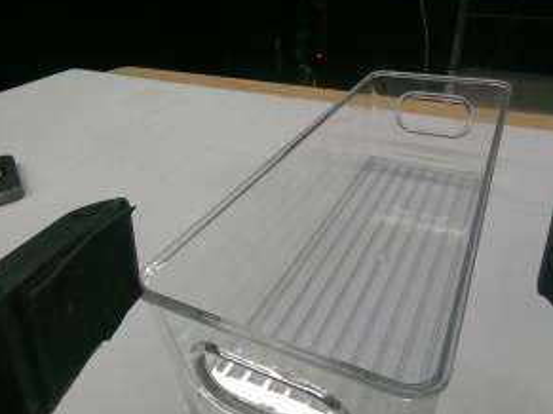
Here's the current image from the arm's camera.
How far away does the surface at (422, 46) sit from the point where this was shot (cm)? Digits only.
163.8
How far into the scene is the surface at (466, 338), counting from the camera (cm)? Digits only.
19.3
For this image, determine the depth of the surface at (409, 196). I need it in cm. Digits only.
29.5
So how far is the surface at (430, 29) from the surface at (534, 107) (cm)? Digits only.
50.5
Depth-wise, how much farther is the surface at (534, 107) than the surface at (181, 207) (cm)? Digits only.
120.3
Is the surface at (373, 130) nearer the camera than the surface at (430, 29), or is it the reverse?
surface at (373, 130)
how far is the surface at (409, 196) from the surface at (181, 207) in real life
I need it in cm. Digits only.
16.8
